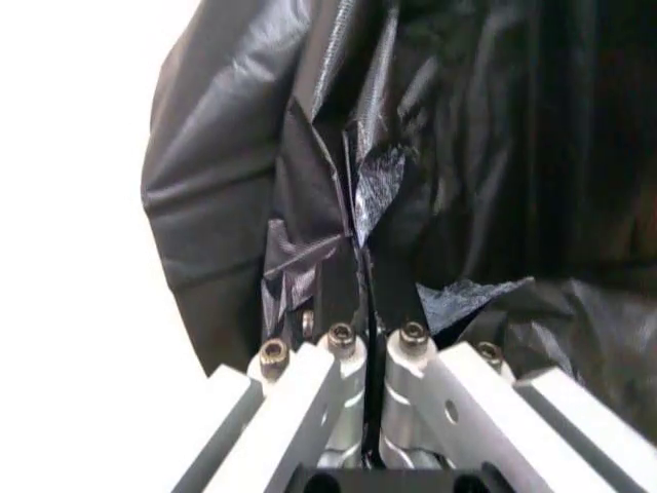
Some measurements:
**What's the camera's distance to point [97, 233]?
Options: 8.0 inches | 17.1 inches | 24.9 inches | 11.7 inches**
8.0 inches

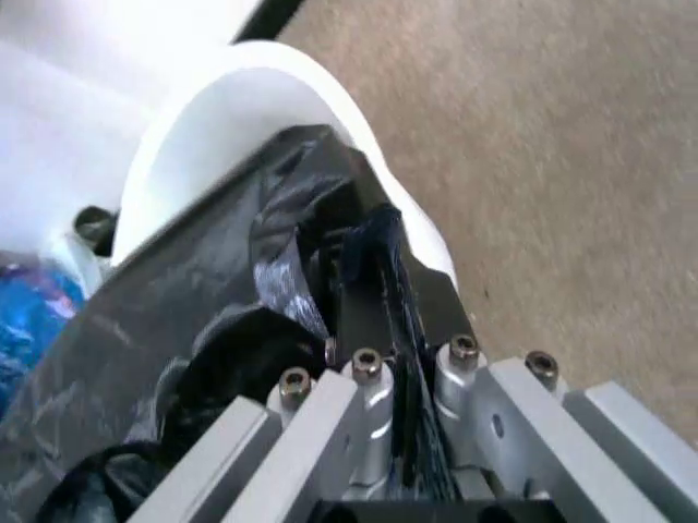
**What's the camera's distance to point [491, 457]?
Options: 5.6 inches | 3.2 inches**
3.2 inches

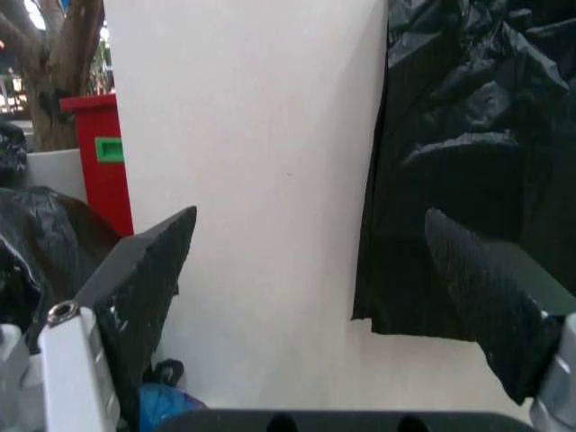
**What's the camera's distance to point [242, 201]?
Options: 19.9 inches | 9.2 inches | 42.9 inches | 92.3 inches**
19.9 inches

